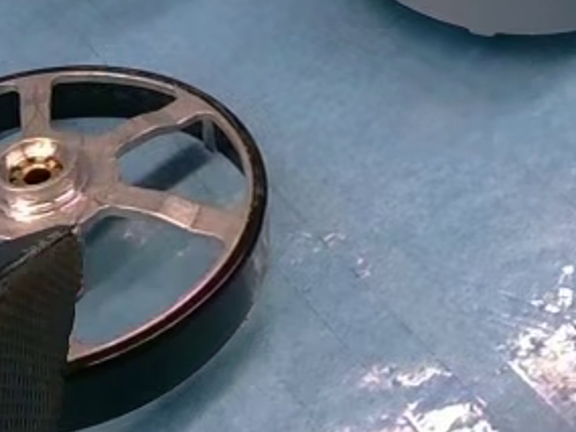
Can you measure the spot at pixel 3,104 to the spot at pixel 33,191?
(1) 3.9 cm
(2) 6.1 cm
(1)
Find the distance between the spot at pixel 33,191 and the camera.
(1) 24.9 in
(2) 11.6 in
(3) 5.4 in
(3)
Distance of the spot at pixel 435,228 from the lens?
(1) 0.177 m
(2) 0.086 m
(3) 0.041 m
(1)
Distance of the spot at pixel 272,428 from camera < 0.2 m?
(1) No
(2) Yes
(2)
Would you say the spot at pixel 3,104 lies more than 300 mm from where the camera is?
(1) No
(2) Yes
(1)
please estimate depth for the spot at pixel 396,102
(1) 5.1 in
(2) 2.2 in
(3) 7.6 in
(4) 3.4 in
(3)
